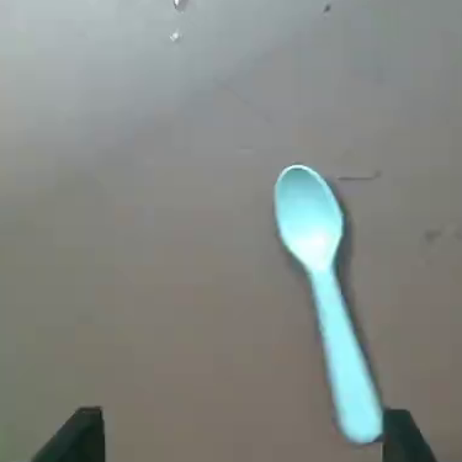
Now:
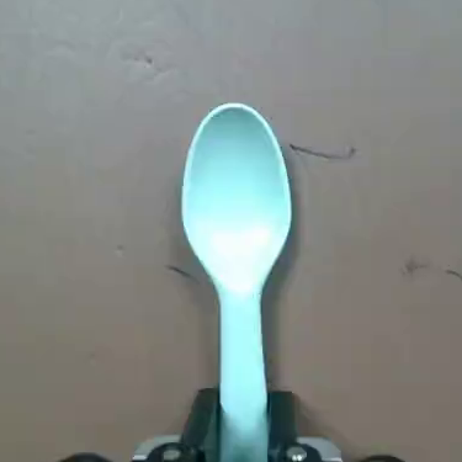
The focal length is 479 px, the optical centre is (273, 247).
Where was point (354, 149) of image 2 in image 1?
[378, 172]
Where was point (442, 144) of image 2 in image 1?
[432, 155]
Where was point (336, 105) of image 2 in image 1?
[360, 147]
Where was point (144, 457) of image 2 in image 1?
on the gripper
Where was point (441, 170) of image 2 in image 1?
[434, 172]
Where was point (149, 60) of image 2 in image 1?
[247, 148]
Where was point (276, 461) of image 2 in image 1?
on the gripper
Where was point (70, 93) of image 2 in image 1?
[210, 177]
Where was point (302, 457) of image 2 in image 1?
on the gripper
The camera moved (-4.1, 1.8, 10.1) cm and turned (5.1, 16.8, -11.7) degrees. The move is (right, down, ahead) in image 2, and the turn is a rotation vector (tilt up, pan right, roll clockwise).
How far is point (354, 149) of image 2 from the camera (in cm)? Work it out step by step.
Match in image 1: (378, 172)
Lens distortion: small
With the camera's turn undone = (378, 172) rotated by (-5.1, -16.8, 11.7) degrees = (245, 224)
Disparity in x = 245 - 354 = -109 px
Pixels from centre = 245 - 273 = -28 px
Depth = (focal length * move right - pixels from centre * move ahead) / disparity = (479 * (-4.1) - (-28) * 10.1) / (-109) = (-1963.9 - (-282.8)) / (-109) = -1681.1 / (-109) = 15.4 cm
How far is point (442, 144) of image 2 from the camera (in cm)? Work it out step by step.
Match in image 1: (432, 155)
Lens distortion: small
With the camera's turn undone = (432, 155) rotated by (-5.1, -16.8, 11.7) degrees = (296, 220)
Disparity in x = 296 - 442 = -146 px
Pixels from centre = 296 - 273 = 23 px
Depth = (focal length * move right - pixels from centre * move ahead) / disparity = (479 * (-4.1) - 23 * 10.1) / (-146) = (-1963.9 - 232.3) / (-146) = -2196.2 / (-146) = 15.0 cm
